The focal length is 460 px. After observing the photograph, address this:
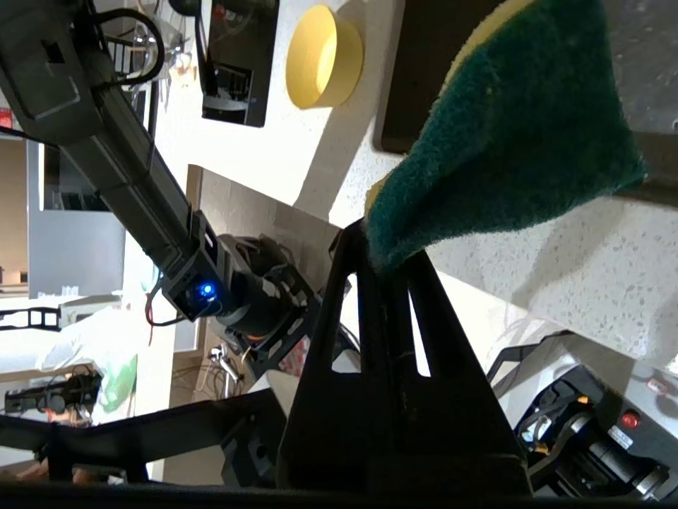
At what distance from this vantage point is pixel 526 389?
103.0 cm

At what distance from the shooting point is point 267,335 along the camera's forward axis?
66.9cm

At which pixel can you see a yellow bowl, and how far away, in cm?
[320,56], 62.2 cm

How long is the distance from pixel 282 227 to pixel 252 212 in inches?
15.51

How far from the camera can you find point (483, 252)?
15.66 inches

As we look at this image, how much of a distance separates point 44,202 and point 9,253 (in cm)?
204.4

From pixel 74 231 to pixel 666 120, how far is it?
1.677 m

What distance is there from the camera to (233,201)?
299.7cm

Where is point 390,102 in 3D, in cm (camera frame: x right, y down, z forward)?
(6.1, -18.0, 53.8)

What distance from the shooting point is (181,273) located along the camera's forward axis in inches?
20.81

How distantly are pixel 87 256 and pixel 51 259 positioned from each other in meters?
0.116

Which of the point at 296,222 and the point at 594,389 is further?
the point at 296,222

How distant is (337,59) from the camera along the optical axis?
527mm

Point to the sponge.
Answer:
[517, 142]

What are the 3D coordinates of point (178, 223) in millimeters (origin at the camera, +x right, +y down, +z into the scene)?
(-177, -34, 495)

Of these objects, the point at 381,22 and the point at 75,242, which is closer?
the point at 381,22

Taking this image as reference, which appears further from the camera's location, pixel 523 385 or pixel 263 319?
pixel 523 385

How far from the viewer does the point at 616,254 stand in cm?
30.9

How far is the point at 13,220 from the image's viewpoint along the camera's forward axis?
280.0cm
